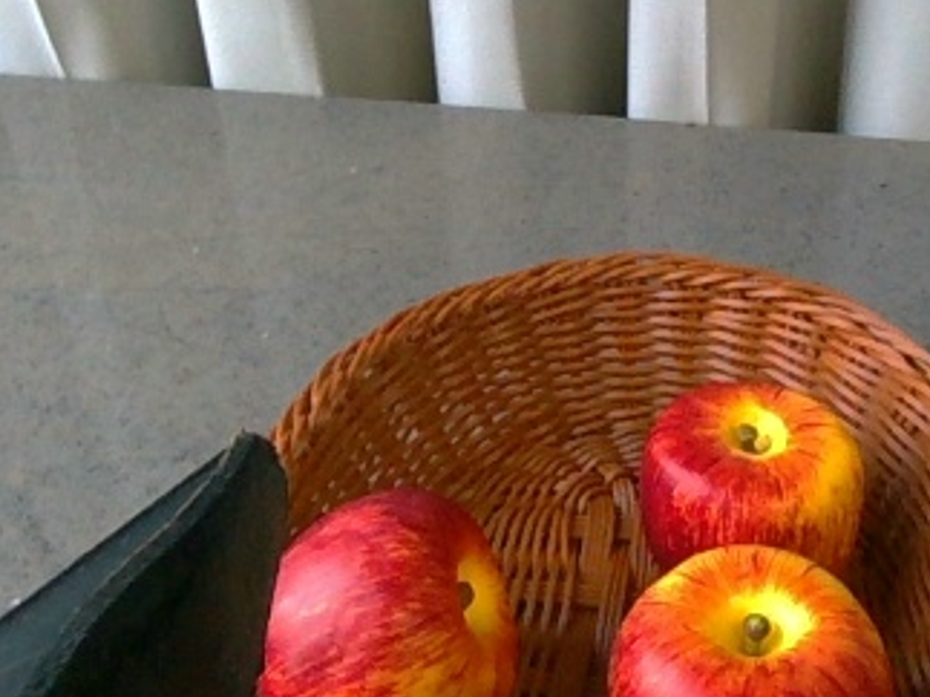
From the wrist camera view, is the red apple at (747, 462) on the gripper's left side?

No

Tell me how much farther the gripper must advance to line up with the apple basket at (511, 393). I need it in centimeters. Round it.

Around 27 centimeters

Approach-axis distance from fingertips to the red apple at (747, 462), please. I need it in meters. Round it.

Around 0.18 meters

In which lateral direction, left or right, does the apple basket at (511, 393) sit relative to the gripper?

Left

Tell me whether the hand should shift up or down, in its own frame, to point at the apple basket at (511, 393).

Down

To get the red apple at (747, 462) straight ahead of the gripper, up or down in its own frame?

Down

